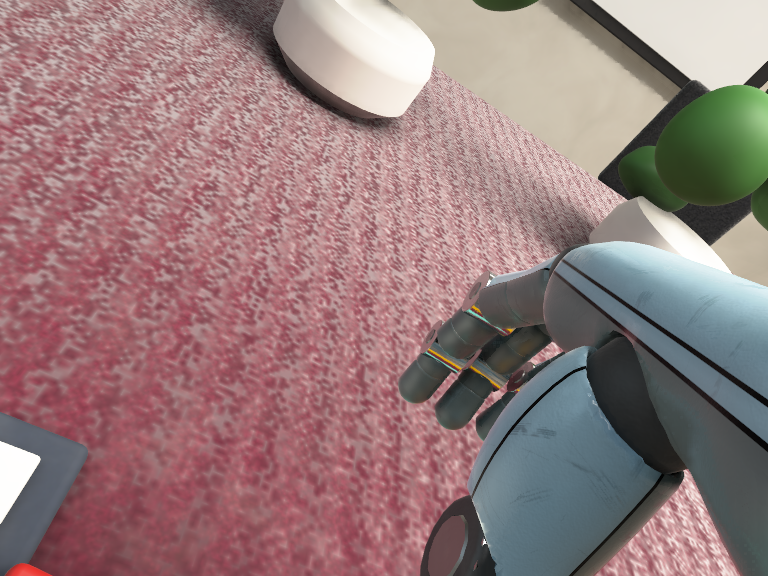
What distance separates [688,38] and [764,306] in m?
3.471

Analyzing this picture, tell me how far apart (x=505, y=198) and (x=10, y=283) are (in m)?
0.812

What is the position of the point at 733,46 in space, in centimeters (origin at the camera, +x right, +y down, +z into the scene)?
(175.0, -120.9, 298.1)

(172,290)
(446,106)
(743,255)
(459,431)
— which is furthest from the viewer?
(743,255)

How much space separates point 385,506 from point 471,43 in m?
3.171

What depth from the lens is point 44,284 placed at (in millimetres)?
407

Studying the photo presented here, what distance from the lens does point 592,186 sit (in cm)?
145.3

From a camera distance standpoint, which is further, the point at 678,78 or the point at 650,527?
the point at 678,78

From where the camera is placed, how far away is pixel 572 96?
3.342 metres

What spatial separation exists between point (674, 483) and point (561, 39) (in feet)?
11.379

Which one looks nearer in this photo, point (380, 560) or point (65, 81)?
point (380, 560)

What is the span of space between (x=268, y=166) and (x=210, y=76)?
0.547ft

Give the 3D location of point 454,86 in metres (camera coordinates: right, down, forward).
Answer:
(0.162, -0.462, 1.365)

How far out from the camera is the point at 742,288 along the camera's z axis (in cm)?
9.4

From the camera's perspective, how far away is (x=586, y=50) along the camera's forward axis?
319.0 cm

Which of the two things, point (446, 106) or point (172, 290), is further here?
point (446, 106)

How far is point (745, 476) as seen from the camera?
0.066 meters

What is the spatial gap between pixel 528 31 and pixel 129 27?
286.2 centimetres

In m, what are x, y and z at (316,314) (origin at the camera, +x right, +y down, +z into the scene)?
(-0.062, 0.024, 0.546)

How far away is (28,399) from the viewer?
34.9 centimetres

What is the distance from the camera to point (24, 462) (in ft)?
1.012

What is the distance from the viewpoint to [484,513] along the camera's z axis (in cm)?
11.0

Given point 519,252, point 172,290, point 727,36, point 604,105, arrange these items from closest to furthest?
point 172,290, point 519,252, point 727,36, point 604,105
